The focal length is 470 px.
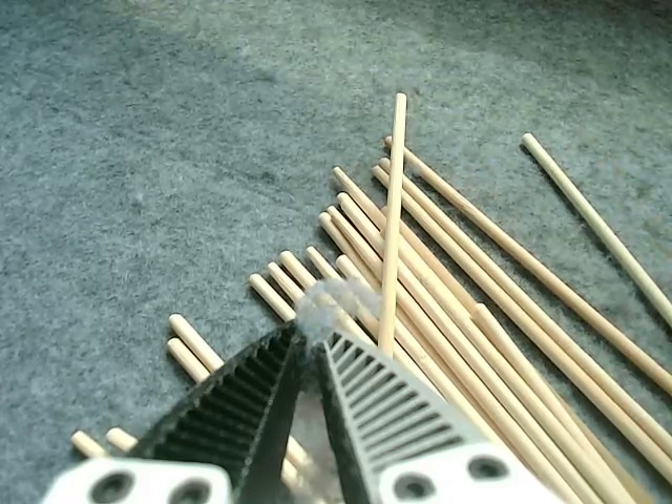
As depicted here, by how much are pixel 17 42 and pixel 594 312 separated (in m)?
0.330

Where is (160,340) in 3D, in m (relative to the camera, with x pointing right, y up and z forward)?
(-0.067, -0.034, 0.183)

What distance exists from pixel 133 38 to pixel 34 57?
5.5 centimetres

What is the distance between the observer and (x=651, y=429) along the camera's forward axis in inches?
6.50

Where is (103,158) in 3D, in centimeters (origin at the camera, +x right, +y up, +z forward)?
(-11.2, 4.5, 22.9)

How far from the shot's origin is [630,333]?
188 mm

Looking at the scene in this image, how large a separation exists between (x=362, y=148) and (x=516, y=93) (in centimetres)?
9.4

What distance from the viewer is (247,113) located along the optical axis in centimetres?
24.6

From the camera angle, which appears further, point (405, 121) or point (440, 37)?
point (440, 37)

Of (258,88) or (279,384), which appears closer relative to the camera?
(279,384)

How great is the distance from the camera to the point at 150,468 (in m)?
0.072

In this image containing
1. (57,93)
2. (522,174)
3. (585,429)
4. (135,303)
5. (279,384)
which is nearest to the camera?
(279,384)

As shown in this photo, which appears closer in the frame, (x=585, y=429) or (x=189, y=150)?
(x=585, y=429)

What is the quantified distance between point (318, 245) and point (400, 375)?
0.110 metres

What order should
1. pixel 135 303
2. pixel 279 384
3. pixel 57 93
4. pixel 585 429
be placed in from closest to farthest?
pixel 279 384 → pixel 585 429 → pixel 135 303 → pixel 57 93

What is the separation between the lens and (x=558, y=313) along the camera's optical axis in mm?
192

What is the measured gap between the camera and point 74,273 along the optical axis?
197 millimetres

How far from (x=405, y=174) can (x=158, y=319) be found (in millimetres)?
127

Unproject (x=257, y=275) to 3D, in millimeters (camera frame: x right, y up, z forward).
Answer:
(-32, -10, 194)

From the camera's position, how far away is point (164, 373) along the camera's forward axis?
177 mm

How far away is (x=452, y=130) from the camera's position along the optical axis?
0.797 feet

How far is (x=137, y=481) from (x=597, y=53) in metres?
0.315

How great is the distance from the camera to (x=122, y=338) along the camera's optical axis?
0.183m
